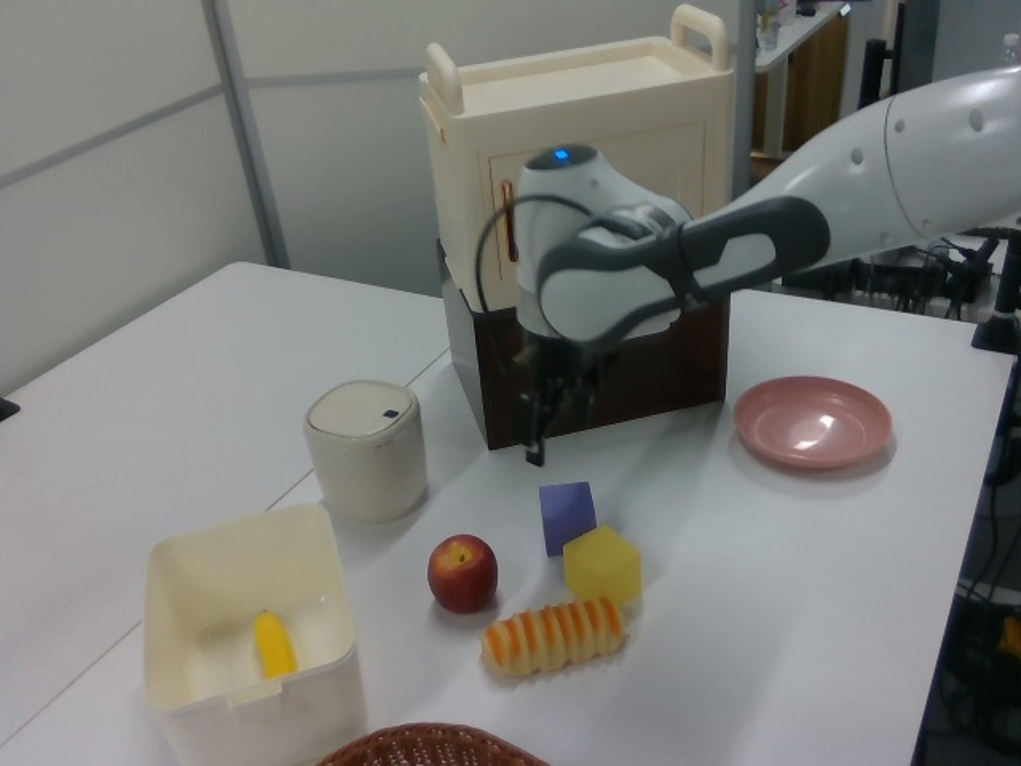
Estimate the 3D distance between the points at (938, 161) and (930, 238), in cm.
7.2
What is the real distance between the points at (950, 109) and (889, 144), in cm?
4.3
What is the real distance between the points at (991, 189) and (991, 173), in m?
0.01
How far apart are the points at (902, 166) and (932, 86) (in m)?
0.06
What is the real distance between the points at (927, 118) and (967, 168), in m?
0.04
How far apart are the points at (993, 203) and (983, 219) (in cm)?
2.0
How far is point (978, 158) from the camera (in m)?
0.65
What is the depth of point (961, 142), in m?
0.65
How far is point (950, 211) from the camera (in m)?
0.68
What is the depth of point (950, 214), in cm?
67.8
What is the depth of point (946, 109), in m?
0.66
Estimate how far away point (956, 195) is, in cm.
66.5
